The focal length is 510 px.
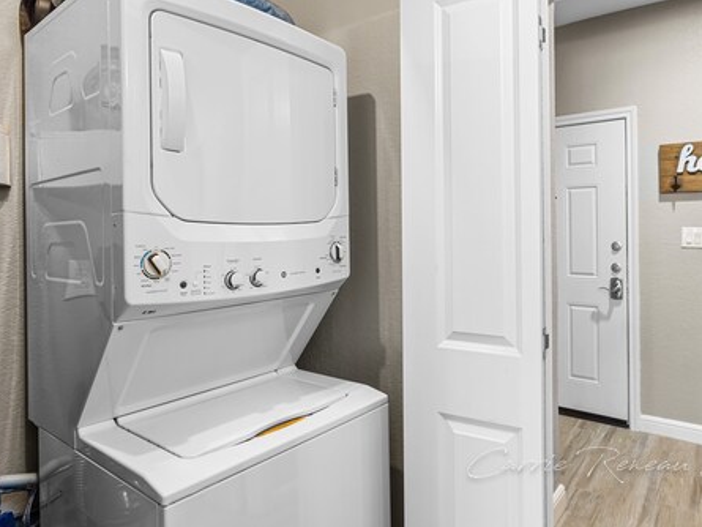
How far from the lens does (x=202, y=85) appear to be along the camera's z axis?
1185 mm

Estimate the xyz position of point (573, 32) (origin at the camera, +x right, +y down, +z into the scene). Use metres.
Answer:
(1.51, -1.57, 3.25)

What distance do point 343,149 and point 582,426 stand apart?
2771 millimetres

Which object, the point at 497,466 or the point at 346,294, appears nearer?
the point at 497,466

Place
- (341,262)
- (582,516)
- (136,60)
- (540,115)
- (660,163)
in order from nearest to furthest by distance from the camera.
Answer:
(136,60) → (540,115) → (341,262) → (582,516) → (660,163)

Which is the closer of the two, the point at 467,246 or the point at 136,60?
the point at 136,60

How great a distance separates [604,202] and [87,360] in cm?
310

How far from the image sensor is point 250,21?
1262 millimetres

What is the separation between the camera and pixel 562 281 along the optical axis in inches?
136

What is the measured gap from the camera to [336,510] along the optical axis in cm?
139

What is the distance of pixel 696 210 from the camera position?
2902 millimetres

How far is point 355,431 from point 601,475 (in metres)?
1.96

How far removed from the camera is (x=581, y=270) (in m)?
3.36

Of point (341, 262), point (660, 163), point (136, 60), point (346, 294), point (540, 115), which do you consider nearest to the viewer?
point (136, 60)

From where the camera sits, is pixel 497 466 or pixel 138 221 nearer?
pixel 138 221

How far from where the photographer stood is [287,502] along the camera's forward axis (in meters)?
1.26

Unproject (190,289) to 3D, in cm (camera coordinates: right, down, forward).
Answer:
(-36, 6, 118)

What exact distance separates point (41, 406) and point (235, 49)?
1089 millimetres

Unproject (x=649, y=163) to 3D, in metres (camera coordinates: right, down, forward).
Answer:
(1.89, -0.64, 3.05)

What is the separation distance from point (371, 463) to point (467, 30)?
1259mm

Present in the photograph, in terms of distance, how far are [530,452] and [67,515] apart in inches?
47.0

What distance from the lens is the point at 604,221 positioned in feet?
10.6

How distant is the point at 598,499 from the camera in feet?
8.18
